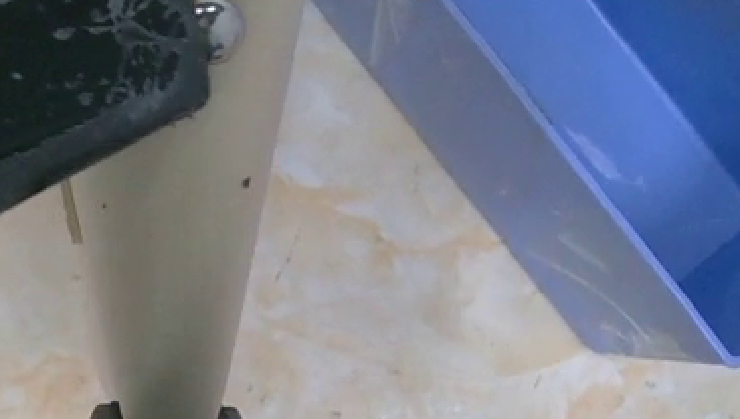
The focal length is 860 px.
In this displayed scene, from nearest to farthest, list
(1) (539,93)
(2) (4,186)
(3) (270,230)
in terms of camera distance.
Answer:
(2) (4,186) < (3) (270,230) < (1) (539,93)

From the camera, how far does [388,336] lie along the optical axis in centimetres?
26.8

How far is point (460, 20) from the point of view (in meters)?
0.21

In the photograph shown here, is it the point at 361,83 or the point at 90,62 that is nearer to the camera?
the point at 90,62

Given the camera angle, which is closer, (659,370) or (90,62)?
(90,62)

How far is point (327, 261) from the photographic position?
26.7cm

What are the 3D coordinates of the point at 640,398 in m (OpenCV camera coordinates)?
(0.083, 0.060, 0.284)

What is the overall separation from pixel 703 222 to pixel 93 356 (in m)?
0.19

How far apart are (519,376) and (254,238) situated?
0.19 m

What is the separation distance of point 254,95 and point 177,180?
0.01m

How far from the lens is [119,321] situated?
0.10 m

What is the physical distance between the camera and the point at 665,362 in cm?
28.8

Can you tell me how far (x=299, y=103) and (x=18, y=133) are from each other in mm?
213

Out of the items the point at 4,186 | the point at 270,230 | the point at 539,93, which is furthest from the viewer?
the point at 539,93

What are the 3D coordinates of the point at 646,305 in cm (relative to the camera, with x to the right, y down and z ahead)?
(6.7, 2.4, 22.8)

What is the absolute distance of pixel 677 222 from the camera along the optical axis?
0.29 metres

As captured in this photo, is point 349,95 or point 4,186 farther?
point 349,95

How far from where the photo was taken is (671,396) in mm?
286

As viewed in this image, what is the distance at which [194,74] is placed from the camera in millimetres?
80

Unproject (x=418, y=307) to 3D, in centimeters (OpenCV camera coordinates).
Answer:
(1.4, 3.1, 27.2)

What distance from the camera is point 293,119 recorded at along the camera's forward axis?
0.894 ft

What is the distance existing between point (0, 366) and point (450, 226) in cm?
14.5
